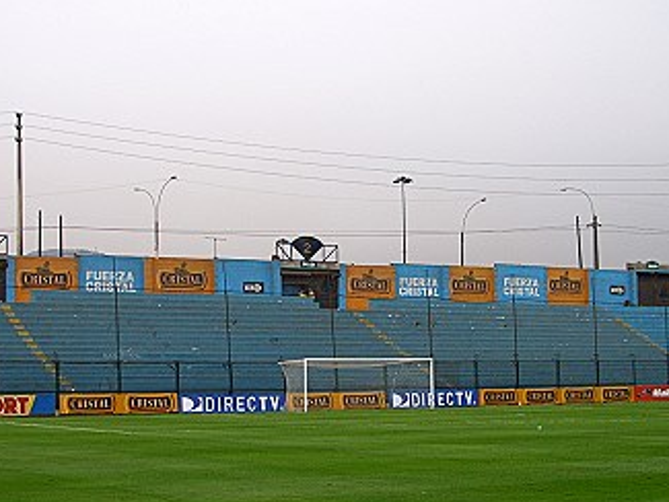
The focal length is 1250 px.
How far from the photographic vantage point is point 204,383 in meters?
60.0

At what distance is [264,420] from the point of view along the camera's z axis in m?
42.3

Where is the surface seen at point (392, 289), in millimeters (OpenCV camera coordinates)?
(3505, 2338, 76479)

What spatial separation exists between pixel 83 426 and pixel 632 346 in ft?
141

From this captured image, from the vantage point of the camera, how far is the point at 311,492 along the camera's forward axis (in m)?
15.9

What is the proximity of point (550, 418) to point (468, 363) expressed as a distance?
26.1 meters

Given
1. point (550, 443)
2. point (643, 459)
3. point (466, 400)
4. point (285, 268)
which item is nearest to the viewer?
point (643, 459)

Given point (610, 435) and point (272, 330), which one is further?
point (272, 330)

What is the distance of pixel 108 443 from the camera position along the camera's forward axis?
2847cm

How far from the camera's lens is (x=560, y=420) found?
1496 inches

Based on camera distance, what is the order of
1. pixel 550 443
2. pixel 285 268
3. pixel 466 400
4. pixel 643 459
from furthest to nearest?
pixel 285 268, pixel 466 400, pixel 550 443, pixel 643 459

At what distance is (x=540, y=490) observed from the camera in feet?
52.2

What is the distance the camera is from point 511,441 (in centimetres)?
2708

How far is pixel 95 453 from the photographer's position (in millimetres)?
24672

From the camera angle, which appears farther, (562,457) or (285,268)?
(285,268)

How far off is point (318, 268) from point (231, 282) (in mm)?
5610

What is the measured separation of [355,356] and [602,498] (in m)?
52.0

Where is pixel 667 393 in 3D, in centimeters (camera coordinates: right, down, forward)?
(1748, 753, 6611)

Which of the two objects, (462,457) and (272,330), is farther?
(272,330)

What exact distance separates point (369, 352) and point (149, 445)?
40.4m

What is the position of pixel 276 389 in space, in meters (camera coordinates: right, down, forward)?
(-2.86, 6.91, 61.87)

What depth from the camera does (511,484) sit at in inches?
663

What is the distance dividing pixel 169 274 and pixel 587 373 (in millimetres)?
24010
